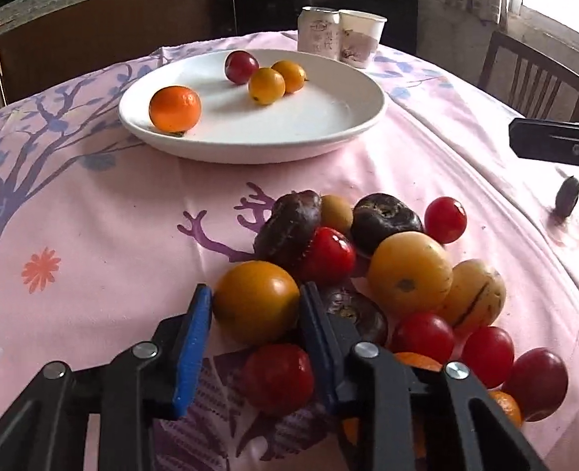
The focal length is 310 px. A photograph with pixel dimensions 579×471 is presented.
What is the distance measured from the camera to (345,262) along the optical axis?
145 millimetres

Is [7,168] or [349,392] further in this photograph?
[7,168]

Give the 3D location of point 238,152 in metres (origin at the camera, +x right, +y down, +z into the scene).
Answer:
(-0.032, -0.052, 0.185)

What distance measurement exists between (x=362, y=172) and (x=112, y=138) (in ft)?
0.763

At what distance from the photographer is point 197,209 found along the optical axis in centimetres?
19.1

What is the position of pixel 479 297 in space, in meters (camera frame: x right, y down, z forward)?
(0.093, 0.031, 0.127)

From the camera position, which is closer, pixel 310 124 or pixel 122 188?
pixel 122 188

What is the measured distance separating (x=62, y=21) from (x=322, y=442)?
118.0 cm

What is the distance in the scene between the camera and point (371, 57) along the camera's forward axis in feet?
1.296

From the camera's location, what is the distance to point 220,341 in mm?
135

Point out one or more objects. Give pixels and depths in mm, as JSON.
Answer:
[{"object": "orange fruit", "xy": [256, 301], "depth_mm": 114}]

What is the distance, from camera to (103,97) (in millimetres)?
321

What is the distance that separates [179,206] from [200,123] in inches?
4.18

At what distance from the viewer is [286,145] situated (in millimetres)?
185

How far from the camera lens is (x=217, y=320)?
120 mm

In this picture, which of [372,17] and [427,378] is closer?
[427,378]

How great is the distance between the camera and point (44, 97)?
32.4cm

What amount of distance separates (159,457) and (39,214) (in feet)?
0.632
